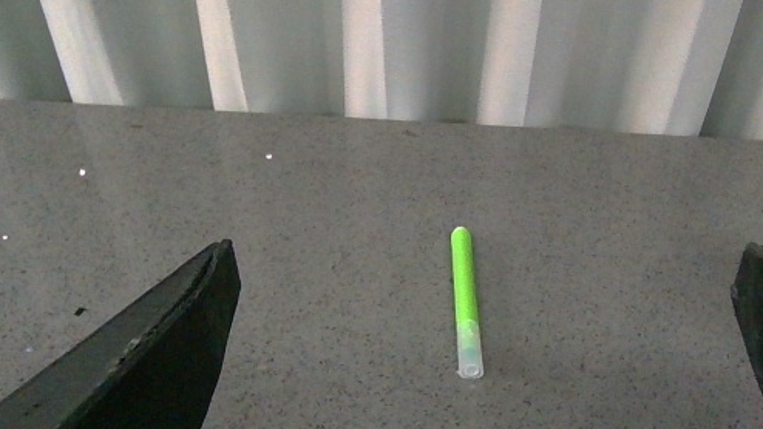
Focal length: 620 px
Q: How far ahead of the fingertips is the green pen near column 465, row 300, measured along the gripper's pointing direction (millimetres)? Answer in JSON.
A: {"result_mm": 245}
